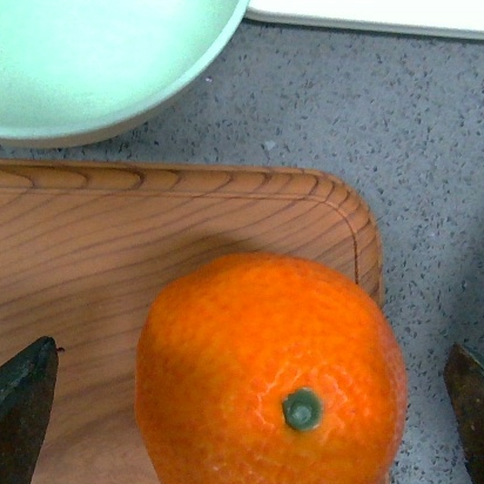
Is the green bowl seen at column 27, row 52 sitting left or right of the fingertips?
left
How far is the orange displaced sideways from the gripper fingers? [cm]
right by 0.3
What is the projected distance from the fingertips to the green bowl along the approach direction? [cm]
11.1
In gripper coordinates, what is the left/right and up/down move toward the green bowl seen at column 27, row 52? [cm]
left by 7.5 and up by 5.1
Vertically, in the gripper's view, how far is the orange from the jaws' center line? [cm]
down by 0.4
